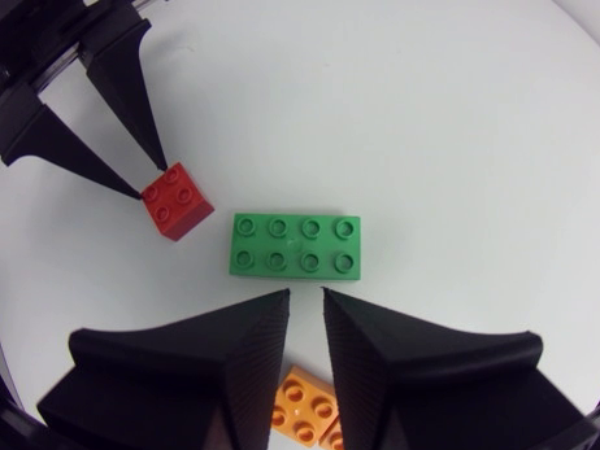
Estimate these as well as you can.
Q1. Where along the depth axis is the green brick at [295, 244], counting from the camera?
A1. approx. 14.1 centimetres

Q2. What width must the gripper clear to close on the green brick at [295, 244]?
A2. approx. 3.1 centimetres

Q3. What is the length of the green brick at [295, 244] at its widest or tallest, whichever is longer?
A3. approx. 6.2 centimetres

